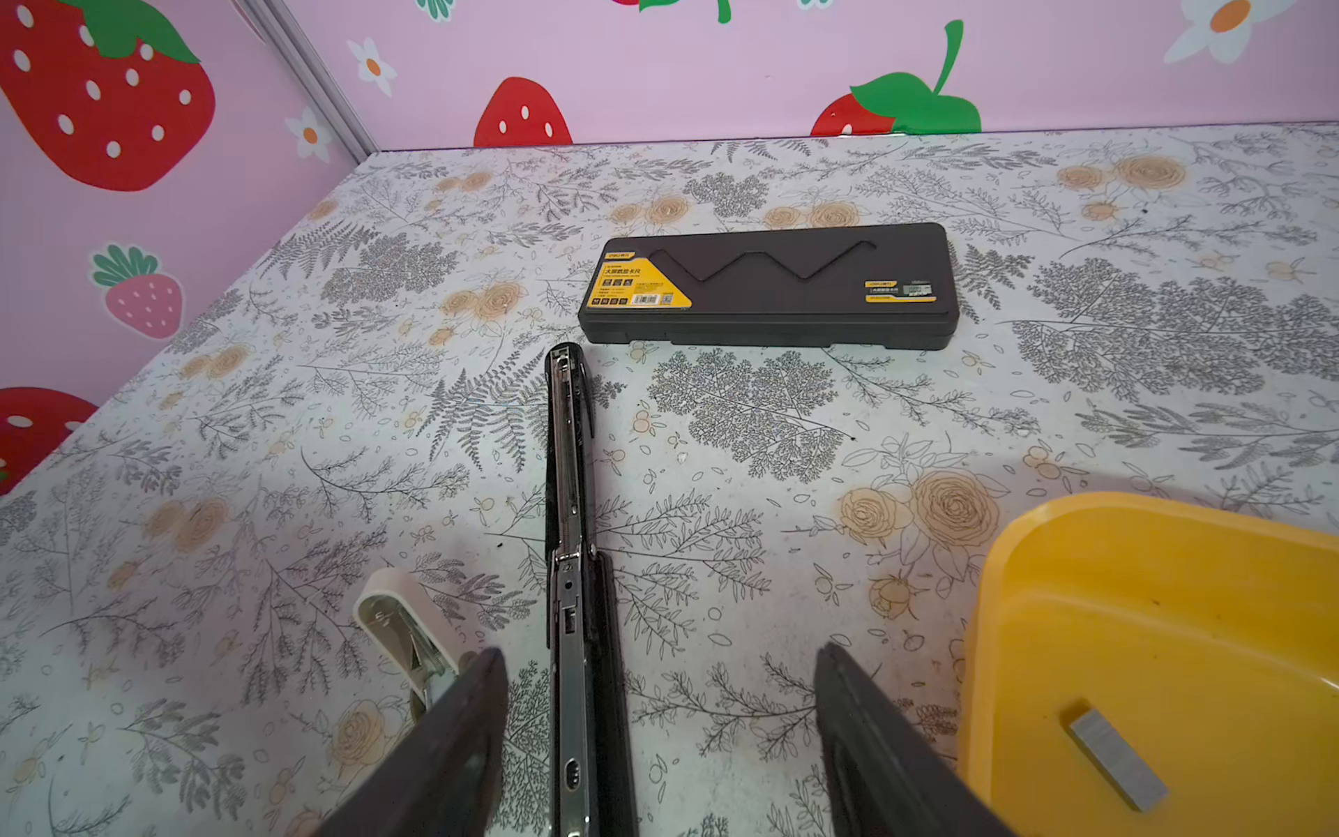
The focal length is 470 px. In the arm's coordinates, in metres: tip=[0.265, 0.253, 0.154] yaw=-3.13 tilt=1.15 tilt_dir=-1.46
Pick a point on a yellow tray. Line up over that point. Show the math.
Yellow tray: pixel (1160, 612)
Where the gripper would land: (730, 745)
Offset right in the image ≈ 0.176 m
Offset up in the image ≈ 0.036 m
Image right, in the arm's axes = (cos(yaw), sin(yaw)) = (cos(-3.13), sin(-3.13)) = (-1.000, -0.012)
Image up, in the arm's axes = (-sin(yaw), cos(yaw)) = (0.012, -1.000)
Move = offset right × image right + offset up × image up = 0.176 × (-1.000, -0.012) + 0.036 × (0.012, -1.000) = (-0.176, -0.038) m
Target = tip + move = (0.265, 0.253) + (-0.176, -0.038) = (0.089, 0.215) m
Length of the move = √((-0.176)² + (-0.038)²) = 0.180 m
Lined up before the move (within 0.02 m)? 0.180 ≥ 0.02, so no
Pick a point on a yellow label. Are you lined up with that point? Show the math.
Yellow label: pixel (630, 283)
Where the gripper would land: (730, 745)
Offset right in the image ≈ -0.044 m
Offset up in the image ≈ 0.265 m
Image right, in the arm's axes = (cos(yaw), sin(yaw)) = (cos(-3.13), sin(-3.13)) = (-1.000, -0.012)
Image up, in the arm's axes = (-sin(yaw), cos(yaw)) = (0.012, -1.000)
Move = offset right × image right + offset up × image up = -0.044 × (-1.000, -0.012) + 0.265 × (0.012, -1.000) = (0.047, -0.264) m
Target = tip + move = (0.265, 0.253) + (0.047, -0.264) = (0.312, -0.011) m
Length of the move = √(0.047² + (-0.264)²) = 0.268 m
Lined up (within 0.02 m)? 0.268 ≥ 0.02, so no
